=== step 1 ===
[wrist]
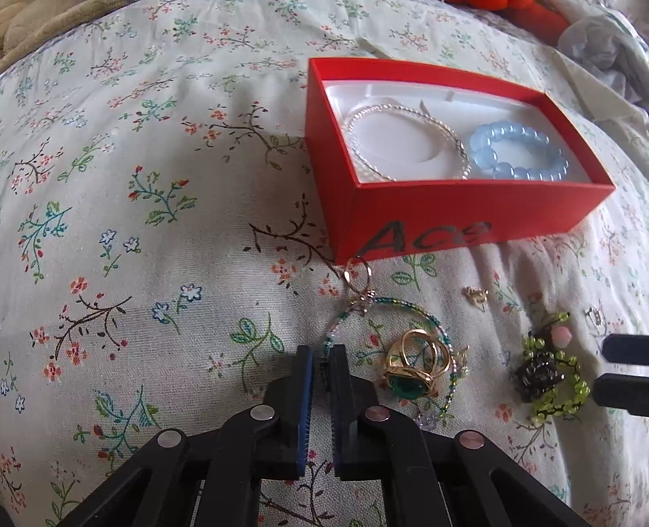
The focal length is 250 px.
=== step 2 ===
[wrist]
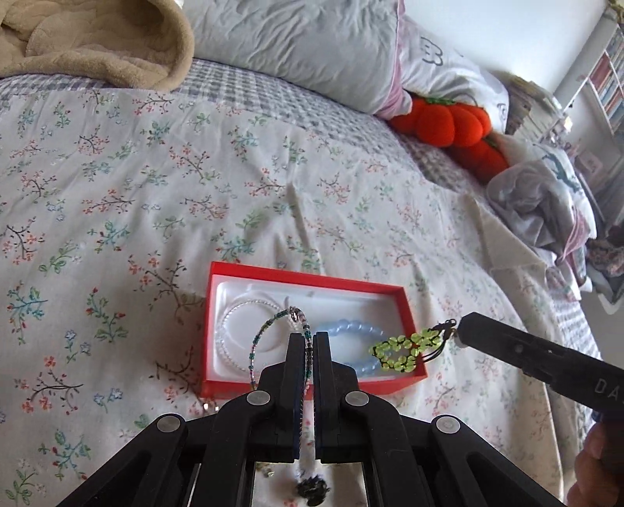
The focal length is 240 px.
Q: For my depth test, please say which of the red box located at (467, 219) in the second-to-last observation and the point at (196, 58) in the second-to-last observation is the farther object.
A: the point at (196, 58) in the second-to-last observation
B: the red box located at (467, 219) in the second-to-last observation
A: A
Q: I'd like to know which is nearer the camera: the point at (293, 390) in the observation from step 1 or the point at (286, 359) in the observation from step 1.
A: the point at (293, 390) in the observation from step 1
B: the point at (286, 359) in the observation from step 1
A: A
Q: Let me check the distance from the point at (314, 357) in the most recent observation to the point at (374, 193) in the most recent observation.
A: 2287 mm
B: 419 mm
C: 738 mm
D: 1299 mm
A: B
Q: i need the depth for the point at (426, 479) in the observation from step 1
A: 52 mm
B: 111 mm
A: A
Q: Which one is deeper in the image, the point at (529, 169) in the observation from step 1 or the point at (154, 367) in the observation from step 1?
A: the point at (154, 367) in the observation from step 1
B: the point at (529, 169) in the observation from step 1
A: B
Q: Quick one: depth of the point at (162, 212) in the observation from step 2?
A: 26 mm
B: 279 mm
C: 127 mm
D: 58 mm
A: B
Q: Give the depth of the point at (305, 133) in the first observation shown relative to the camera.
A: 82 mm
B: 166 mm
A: B
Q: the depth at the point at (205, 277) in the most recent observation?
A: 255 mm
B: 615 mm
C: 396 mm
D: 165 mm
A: A
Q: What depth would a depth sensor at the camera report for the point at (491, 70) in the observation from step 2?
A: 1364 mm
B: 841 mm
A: B
